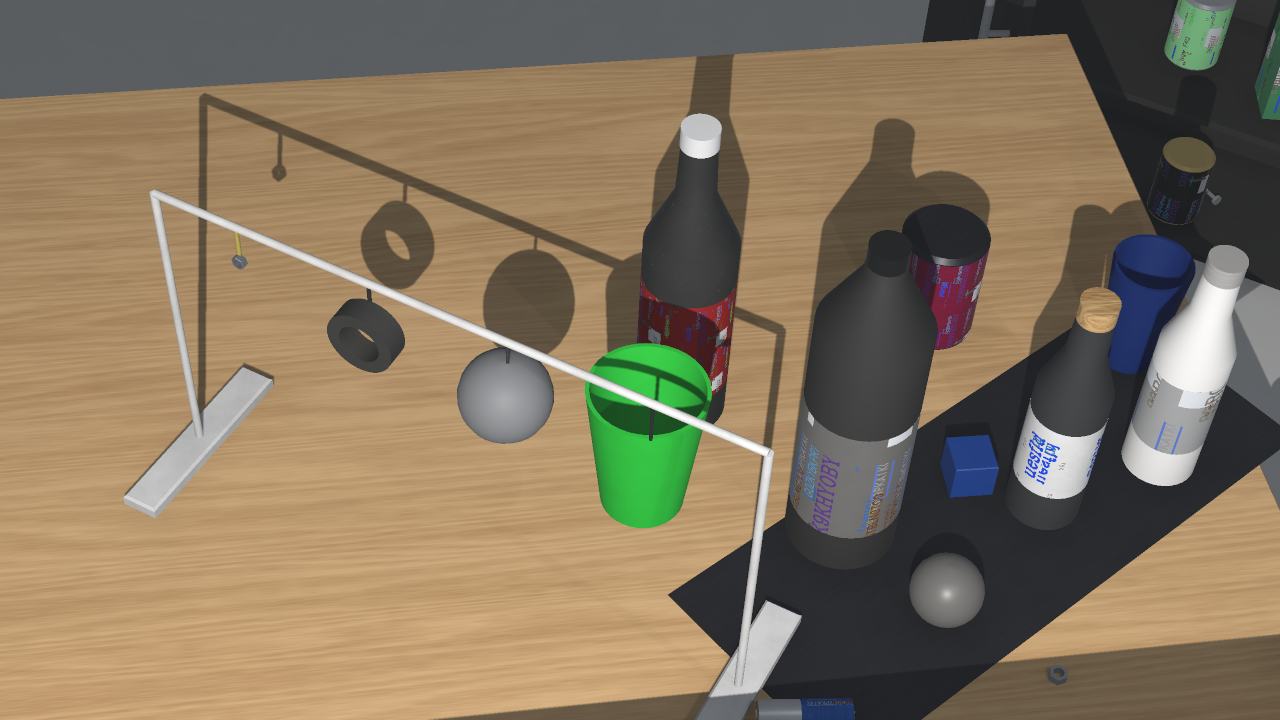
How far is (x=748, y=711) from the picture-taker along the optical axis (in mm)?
1490

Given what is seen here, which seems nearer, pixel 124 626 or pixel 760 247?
pixel 124 626

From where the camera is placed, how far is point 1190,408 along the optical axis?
1582 millimetres

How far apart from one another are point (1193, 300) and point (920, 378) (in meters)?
0.247

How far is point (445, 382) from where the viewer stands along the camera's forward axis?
5.576 feet

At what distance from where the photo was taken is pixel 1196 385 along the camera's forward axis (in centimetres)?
156.3

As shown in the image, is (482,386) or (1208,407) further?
(1208,407)

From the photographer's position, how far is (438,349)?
1.724 metres

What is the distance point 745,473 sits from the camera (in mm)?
1646

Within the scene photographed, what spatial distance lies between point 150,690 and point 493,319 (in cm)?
44.8

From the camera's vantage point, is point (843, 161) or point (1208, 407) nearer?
point (1208, 407)

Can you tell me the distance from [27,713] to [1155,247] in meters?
0.970

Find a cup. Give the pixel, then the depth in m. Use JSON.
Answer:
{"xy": [636, 461], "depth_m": 1.372}

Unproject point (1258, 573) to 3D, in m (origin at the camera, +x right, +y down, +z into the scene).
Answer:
(0.487, 0.168, 1.597)

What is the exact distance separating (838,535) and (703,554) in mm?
110

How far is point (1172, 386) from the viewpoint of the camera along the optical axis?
5.161ft

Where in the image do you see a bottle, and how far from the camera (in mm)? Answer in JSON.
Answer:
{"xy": [1187, 376], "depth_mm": 1558}

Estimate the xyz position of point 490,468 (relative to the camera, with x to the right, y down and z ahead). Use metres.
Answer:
(-0.121, 0.088, 1.639)

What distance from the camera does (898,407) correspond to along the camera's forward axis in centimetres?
144.8
